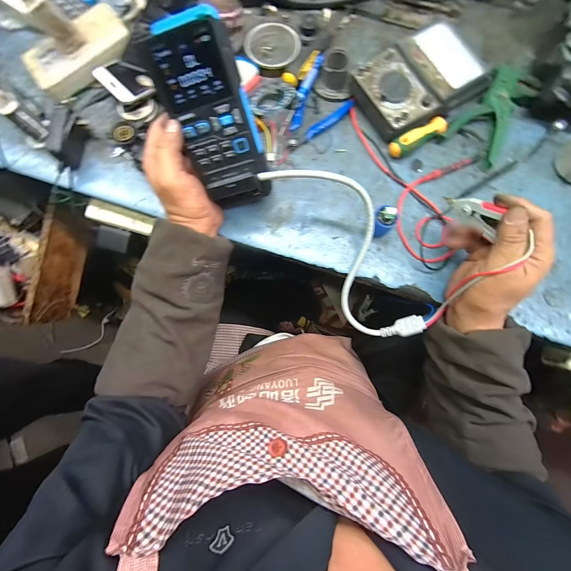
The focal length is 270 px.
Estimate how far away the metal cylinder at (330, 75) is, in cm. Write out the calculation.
Opposite edges: (333, 48), (333, 101)
Physical size across the line of sight ≈ 7.9 cm
Size in the image = 101 - 48 = 53 px
Depth = focal length · physical size / size in the image = 270 · 7.9 / 53 = 40.2 cm
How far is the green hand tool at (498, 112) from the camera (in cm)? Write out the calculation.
Opposite edges: (533, 89), (486, 168)
Physical size across the line of sight ≈ 13.4 cm
Size in the image = √((533 - 486)² + (168 - 89)²) = 92 px
Depth = focal length · physical size / size in the image = 270 · 13.4 / 92 = 39.3 cm
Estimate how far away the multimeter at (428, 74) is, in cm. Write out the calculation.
Opposite edges: (362, 114), (471, 49)
Physical size across the line of sight ≈ 18.5 cm
Size in the image = √((471 - 362)² + (114 - 49)²) = 127 px
Depth = focal length · physical size / size in the image = 270 · 18.5 / 127 = 39.3 cm
